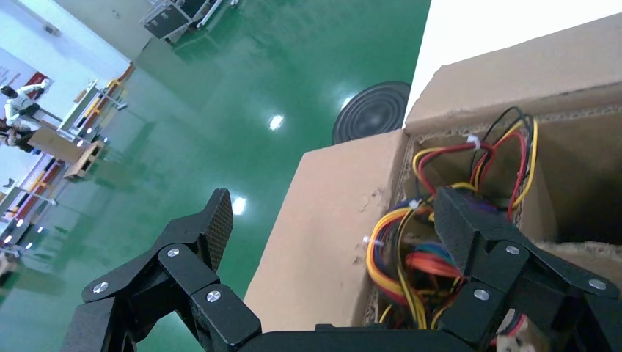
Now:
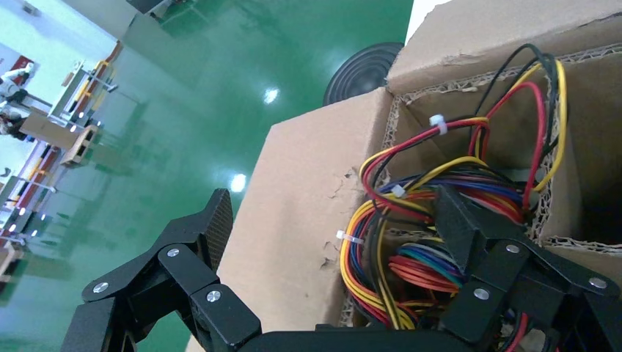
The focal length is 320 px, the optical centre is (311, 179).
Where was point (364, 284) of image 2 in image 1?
[387, 277]
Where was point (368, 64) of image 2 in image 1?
[376, 100]
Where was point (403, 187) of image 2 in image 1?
[418, 202]
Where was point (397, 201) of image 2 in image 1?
[413, 212]
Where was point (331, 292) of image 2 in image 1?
[362, 283]
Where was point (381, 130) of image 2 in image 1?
[399, 162]
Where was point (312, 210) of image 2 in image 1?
[343, 221]
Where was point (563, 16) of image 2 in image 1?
[533, 89]
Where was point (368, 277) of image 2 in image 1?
[391, 272]
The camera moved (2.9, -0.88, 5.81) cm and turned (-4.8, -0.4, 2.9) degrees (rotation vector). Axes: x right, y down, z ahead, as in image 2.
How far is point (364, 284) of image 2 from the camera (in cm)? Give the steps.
Same point in image 1: (387, 277)
Lens distortion: small
Without the rotation = (387, 277) rotated by (4.8, 0.4, -2.9) degrees = (392, 245)
Parallax in y = 245 - 284 = -39 px
Pixels from centre = 245 - 179 = 66 px
Depth = (focal length * move down - pixels from centre * move ahead) / parallax = (320 * (-0.88) - 66 * 5.81) / (-39) = (-281.6 - 383.46) / (-39) = -665.06 / (-39) = 17.1 cm
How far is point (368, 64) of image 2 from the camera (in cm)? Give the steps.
Same point in image 1: (376, 100)
Lens distortion: small
Without the rotation = (376, 100) rotated by (4.8, 0.4, -2.9) degrees = (375, 67)
Parallax in x = 375 - 368 = 7 px, too small to triangulate
Depth ~ 94.5 cm
